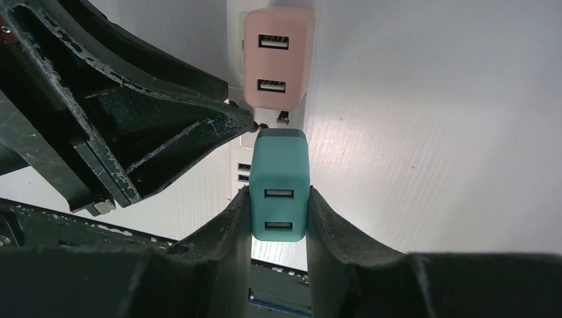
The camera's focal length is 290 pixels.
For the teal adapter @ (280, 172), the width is 2.5 cm.
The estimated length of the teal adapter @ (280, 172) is 5.3 cm.
